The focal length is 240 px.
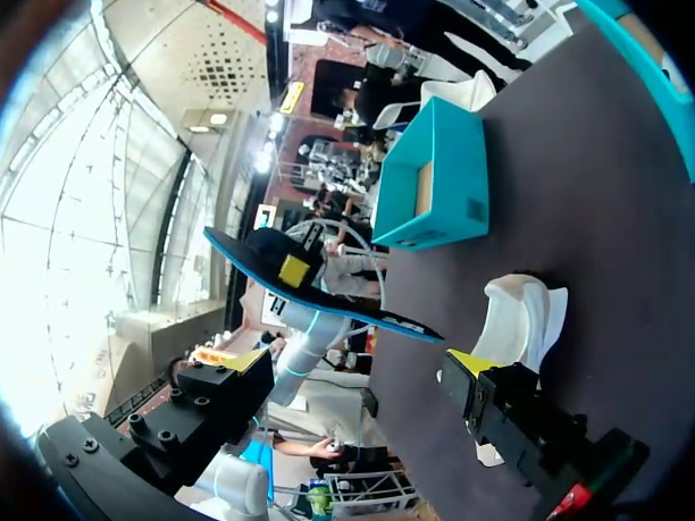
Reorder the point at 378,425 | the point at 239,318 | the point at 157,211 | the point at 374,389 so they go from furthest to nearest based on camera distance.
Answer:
the point at 239,318 → the point at 157,211 → the point at 374,389 → the point at 378,425

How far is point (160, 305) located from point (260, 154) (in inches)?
189.76

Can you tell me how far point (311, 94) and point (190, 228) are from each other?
4694 mm

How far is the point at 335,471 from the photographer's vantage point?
1573mm

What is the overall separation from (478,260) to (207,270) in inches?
280.02

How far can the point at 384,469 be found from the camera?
161.8 centimetres

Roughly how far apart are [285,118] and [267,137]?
726 millimetres

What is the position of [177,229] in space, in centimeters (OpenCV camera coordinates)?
(-432.5, -80.3, 493.7)

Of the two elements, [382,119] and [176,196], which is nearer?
[382,119]

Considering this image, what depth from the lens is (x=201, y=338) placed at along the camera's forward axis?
5.496 meters

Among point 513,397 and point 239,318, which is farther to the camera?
point 239,318

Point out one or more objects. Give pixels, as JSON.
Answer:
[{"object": "insole", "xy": [320, 295]}, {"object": "shoe", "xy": [522, 317]}]

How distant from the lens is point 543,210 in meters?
0.275

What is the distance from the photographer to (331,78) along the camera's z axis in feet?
15.021

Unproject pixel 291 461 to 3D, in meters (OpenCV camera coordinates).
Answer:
(-0.601, 2.019, 1.732)

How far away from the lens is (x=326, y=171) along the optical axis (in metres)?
4.748

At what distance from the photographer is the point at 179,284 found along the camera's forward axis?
5157 millimetres

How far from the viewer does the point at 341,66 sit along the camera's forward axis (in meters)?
4.271
